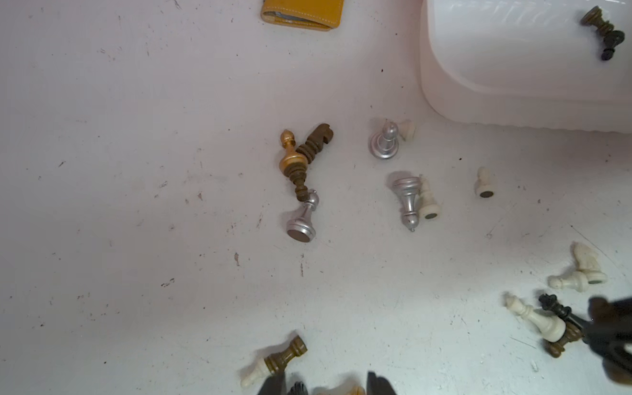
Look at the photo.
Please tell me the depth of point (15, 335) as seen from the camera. 262mm
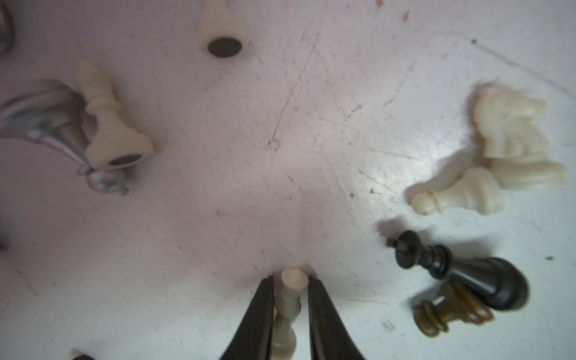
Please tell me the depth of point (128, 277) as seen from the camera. 106mm
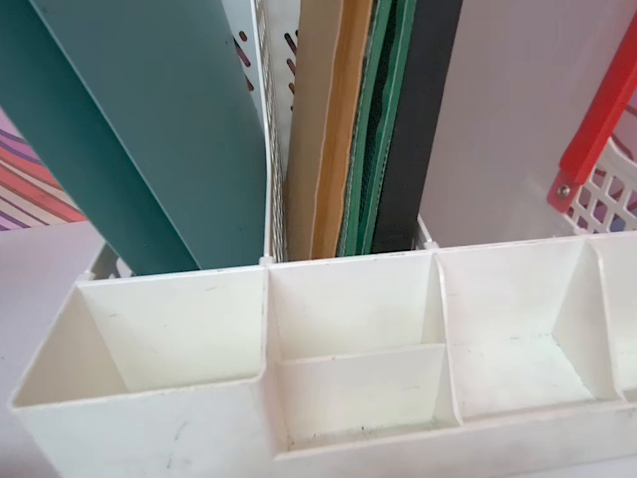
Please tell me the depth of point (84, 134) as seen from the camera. 187mm
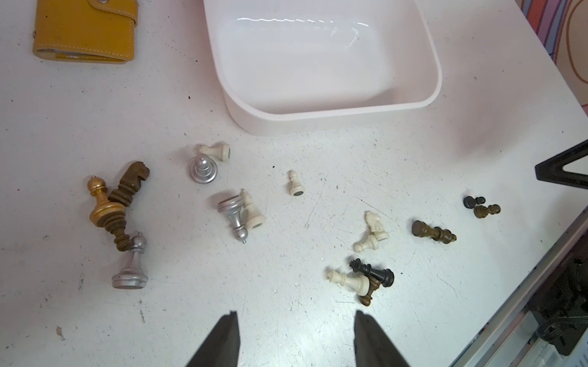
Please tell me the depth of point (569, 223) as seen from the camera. 390mm
